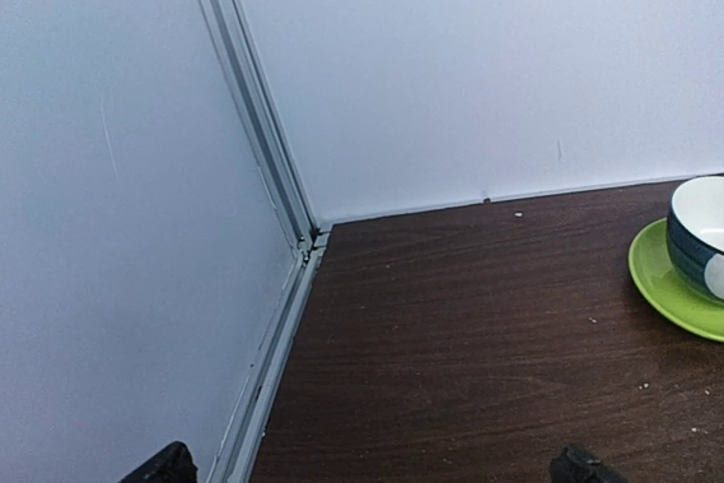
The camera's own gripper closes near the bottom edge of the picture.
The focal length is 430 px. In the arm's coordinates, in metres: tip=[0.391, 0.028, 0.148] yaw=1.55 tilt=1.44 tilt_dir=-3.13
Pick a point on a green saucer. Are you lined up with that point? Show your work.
Green saucer: pixel (713, 321)
Going straight down, the gripper lands: below the picture
Gap right in the picture ≈ 0.214 m
Gap up in the picture ≈ 0.120 m
Picture right, in the arm's axes = (cos(yaw), sin(yaw)) = (cos(1.55), sin(1.55)) = (0.021, 1.000)
Picture up, in the arm's axes = (-sin(yaw), cos(yaw)) = (-1.000, 0.021)
Move = gap right × picture right + gap up × picture up = 0.214 × (0.021, 1.000) + 0.120 × (-1.000, 0.021) = (-0.116, 0.217) m
Goal = tip + move = (0.391, 0.028) + (-0.116, 0.217) = (0.275, 0.245) m
Length of the move = √((-0.116)² + 0.217²) = 0.246 m
Lined up (within 0.02 m)? 0.246 ≥ 0.02, so no
